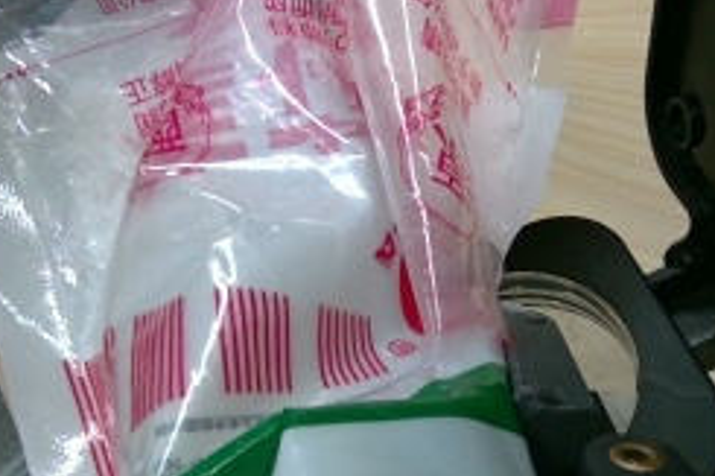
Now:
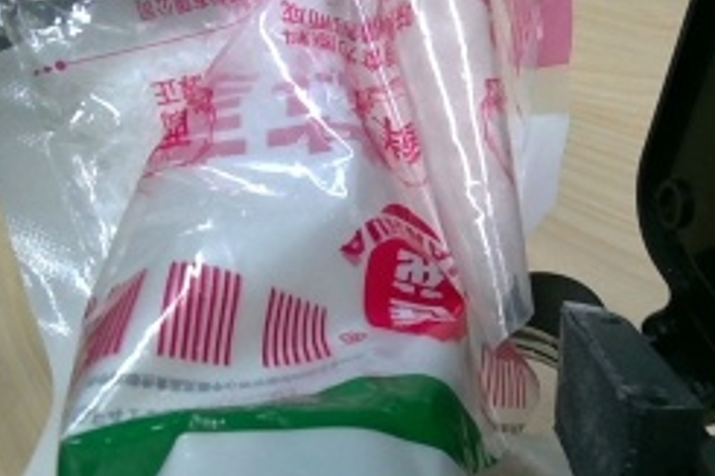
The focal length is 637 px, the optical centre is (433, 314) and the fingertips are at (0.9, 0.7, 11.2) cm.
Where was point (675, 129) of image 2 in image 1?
[677, 41]
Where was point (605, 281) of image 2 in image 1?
[623, 217]
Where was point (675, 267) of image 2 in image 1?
[692, 188]
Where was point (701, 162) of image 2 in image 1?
[708, 70]
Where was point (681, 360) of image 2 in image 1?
[709, 290]
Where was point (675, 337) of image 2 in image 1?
[700, 266]
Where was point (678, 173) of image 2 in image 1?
[685, 88]
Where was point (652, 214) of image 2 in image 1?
[663, 135]
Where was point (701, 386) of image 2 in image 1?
out of view
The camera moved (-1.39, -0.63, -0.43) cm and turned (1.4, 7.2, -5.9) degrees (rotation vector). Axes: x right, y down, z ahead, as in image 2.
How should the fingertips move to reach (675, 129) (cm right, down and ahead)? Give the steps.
Same point in image 1: (677, 41)
Lens distortion: small
Corrected for the turn = (677, 41) rotated by (-1.4, -7.2, 5.9) degrees = (612, 91)
Disparity in x = 612 - 675 = -63 px
Pixels from centre = 612 - 433 = 179 px
Depth = (focal length × move right - pixels from centre × move ahead) / disparity = (637 × (-1.39) - 179 × (-0.43)) / (-63) = (-885.43 - (-76.97)) / (-63) = -808.46 / (-63) = 12.8 cm
Right of the camera = (x - centre x) × depth / focal length = (675 - 433) × 12.8 / 637 = 4.9 cm
Down from the camera = (y - centre y) × depth / focal length = (129 - 314) × 12.8 / 637 = -3.7 cm
From the fingertips = (right, down, depth) - fingertips = (4.9, -3.7, 12.8) - (0.9, 0.7, 11.2) = (4.0, -4.4, 1.6) cm
Between the fingers? no
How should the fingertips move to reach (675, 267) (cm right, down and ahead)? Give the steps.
Same point in image 1: (692, 188)
Lens distortion: small
Corrected for the turn = (692, 188) rotated by (-1.4, -7.2, 5.9) degrees = (612, 231)
Disparity in x = 612 - 675 = -63 px
Pixels from centre = 612 - 433 = 179 px
Depth = (focal length × move right - pixels from centre × move ahead) / disparity = (637 × (-1.39) - 179 × (-0.43)) / (-63) = (-885.43 - (-76.97)) / (-63) = -808.46 / (-63) = 12.8 cm
Right of the camera = (x - centre x) × depth / focal length = (675 - 433) × 12.8 / 637 = 4.9 cm
Down from the camera = (y - centre y) × depth / focal length = (267 - 314) × 12.8 / 637 = -0.9 cm
From the fingertips = (right, down, depth) - fingertips = (4.9, -0.9, 12.8) - (0.9, 0.7, 11.2) = (4.0, -1.6, 1.6) cm
Between the fingers? no
